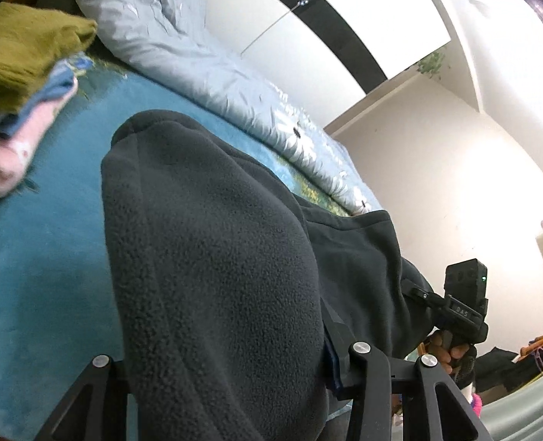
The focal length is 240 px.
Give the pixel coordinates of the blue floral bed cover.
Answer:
[47,246]

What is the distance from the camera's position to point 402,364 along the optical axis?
0.068 m

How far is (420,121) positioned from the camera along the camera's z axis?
98.62 inches

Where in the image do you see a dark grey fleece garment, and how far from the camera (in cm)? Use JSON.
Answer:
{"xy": [212, 276], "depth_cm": 7.6}

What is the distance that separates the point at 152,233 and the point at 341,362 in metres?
0.081

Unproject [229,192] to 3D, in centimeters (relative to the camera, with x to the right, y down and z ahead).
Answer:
(-1.8, -1.2, 10.1)

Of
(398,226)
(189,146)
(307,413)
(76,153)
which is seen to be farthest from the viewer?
(398,226)

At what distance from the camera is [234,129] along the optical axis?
58.8 centimetres

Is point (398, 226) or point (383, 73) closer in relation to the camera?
point (383, 73)

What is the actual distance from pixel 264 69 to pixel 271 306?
6.159 ft

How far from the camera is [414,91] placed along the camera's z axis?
2701 mm

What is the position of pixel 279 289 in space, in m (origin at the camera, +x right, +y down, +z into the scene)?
(0.003, 0.026, 0.085)

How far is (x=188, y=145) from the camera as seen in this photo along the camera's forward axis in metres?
0.098

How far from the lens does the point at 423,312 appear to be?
0.253 m

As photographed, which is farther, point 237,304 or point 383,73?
point 383,73

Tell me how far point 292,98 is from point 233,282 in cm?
200.1

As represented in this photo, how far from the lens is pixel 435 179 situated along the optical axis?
2.133 meters

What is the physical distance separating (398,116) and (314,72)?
1958 mm

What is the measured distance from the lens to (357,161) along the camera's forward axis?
3131mm
